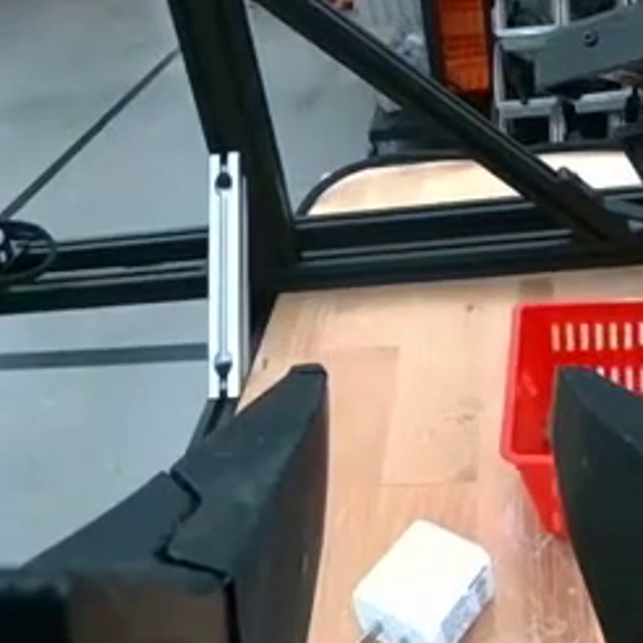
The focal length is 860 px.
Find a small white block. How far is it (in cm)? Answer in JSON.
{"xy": [424, 592], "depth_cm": 32.7}
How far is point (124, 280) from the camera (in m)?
0.60
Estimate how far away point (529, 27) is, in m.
2.06
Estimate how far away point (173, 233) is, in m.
0.65
